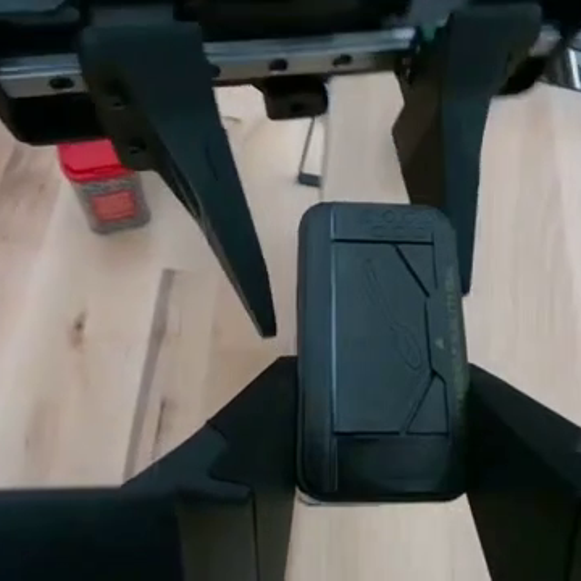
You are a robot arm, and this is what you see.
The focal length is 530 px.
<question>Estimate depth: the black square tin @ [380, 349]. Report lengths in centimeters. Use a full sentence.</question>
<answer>The black square tin @ [380, 349] appears at a camera distance of 9.4 centimeters.</answer>
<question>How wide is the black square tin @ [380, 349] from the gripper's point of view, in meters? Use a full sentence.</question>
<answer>From the image, the width of the black square tin @ [380, 349] is estimated at 0.030 meters.</answer>
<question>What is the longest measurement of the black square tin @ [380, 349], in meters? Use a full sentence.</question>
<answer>In the real world, the longest dimension of the black square tin @ [380, 349] is about 0.055 meters.</answer>
